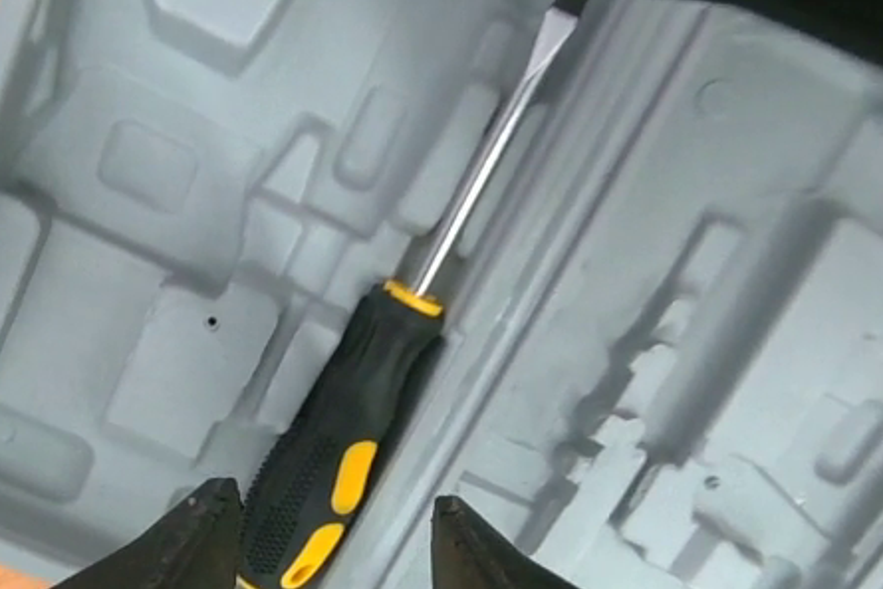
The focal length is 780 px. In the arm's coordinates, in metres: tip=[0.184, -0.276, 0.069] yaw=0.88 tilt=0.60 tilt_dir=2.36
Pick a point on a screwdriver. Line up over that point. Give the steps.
Screwdriver: pixel (316, 476)
Going straight down, the gripper lands at: (326, 457)
Error right in the picture ~ -0.003 m
Error up in the picture ~ -0.005 m
Picture right, in the arm's axes = (cos(yaw), sin(yaw)) = (cos(0.88), sin(0.88)) = (0.637, 0.771)
Picture up, in the arm's axes = (-sin(yaw), cos(yaw)) = (-0.771, 0.637)
Move = error right * picture right + error up * picture up = -0.003 * (0.637, 0.771) + (-0.005) * (-0.771, 0.637) = (0.002, -0.005) m
Goal = tip + move = (0.184, -0.276) + (0.002, -0.005) = (0.186, -0.281) m
Distance to move = sqrt(0.002**2 + (-0.005)**2) = 0.005 m
Lined up before the move (within 0.02 m)? 0.005 < 0.02, so yes
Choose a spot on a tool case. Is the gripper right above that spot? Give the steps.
Tool case: pixel (691, 393)
Going straight down, the gripper lands at: (326, 457)
Error right in the picture ~ 0.093 m
Error up in the picture ~ 0.011 m
Picture right, in the arm's axes = (cos(yaw), sin(yaw)) = (cos(0.88), sin(0.88)) = (0.637, 0.771)
Picture up, in the arm's axes = (-sin(yaw), cos(yaw)) = (-0.771, 0.637)
Move = error right * picture right + error up * picture up = 0.093 * (0.637, 0.771) + 0.011 * (-0.771, 0.637) = (0.051, 0.079) m
Goal = tip + move = (0.184, -0.276) + (0.051, 0.079) = (0.235, -0.197) m
Distance to move = sqrt(0.051**2 + 0.079**2) = 0.094 m
Lined up (within 0.02 m)? 0.094 >= 0.02, so no
